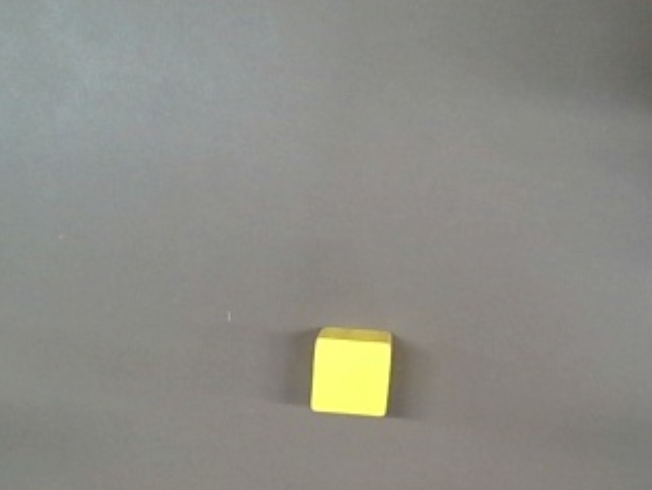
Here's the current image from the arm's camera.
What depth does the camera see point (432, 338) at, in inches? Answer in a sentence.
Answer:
From where the picture was taken, point (432, 338) is about 22 in away.
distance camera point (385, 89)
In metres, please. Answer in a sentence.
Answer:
Point (385, 89) is at a depth of 0.55 m.
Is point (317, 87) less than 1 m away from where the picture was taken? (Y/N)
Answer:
Y
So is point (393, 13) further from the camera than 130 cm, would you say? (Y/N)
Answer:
N
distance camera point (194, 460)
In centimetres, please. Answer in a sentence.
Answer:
From where the picture was taken, point (194, 460) is about 58 cm away.
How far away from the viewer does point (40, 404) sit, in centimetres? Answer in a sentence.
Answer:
Point (40, 404) appears at a camera distance of 59 cm.
